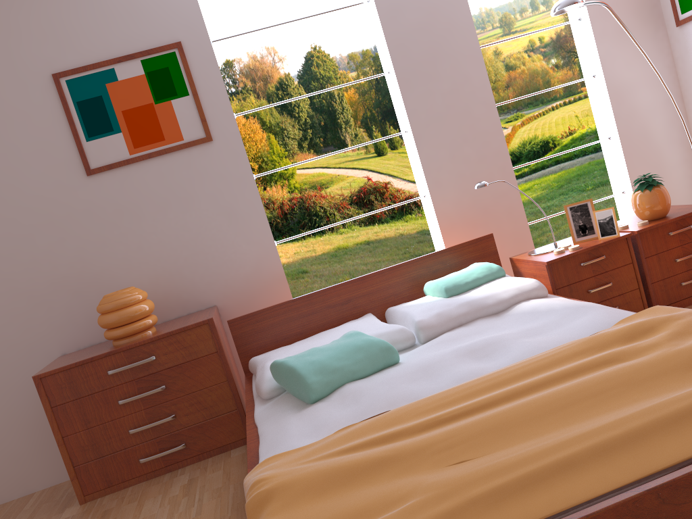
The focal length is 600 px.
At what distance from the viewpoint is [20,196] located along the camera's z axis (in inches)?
116

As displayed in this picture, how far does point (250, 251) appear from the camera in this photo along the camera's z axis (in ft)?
10.4

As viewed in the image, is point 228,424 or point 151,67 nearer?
point 228,424

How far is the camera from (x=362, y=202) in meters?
5.36

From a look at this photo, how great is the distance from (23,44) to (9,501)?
227 cm

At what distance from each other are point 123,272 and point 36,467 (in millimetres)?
1076

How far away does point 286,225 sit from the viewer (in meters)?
5.25

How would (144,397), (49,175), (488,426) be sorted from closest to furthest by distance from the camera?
(488,426), (144,397), (49,175)

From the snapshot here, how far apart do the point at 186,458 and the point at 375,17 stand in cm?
246

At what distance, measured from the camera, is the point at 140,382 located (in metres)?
2.70

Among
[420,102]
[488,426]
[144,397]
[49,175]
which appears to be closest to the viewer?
[488,426]

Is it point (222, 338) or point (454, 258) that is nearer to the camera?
point (222, 338)

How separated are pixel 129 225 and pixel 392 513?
2.28 meters

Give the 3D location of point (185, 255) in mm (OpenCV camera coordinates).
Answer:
(-831, -19, 3102)

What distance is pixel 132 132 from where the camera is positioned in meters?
3.02

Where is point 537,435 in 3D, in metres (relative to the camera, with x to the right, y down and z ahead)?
(0.44, 0.41, 1.39)

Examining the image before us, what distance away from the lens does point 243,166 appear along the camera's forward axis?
313 centimetres

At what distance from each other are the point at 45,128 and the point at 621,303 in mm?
2889

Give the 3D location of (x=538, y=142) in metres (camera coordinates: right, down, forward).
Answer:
(1.71, -1.03, 5.31)

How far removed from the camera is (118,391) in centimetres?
269

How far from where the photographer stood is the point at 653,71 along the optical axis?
3502mm

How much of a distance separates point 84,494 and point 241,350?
3.06 ft
